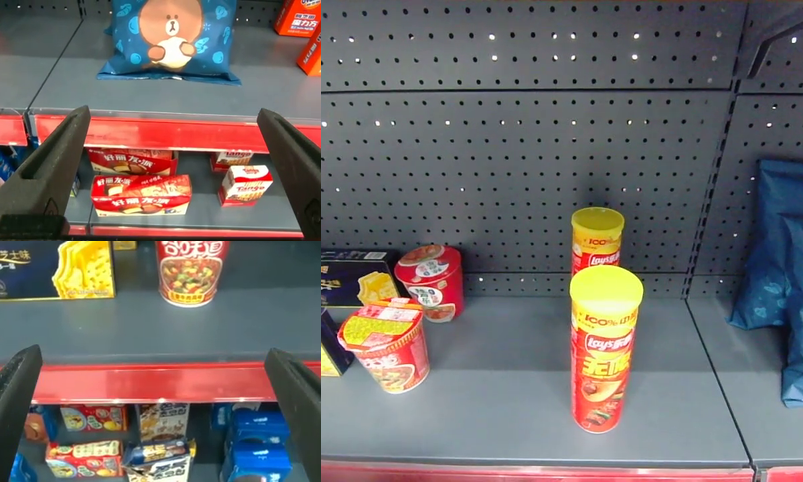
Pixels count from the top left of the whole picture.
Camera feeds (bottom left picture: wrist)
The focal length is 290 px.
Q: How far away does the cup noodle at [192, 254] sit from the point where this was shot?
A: 30.1 centimeters
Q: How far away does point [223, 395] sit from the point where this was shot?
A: 29.1 centimeters
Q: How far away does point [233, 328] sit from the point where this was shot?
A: 32.4 centimeters
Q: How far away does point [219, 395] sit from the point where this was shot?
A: 29.0 centimeters
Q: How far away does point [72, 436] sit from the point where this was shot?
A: 62.7 centimeters
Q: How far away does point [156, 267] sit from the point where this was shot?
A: 42.0 centimeters
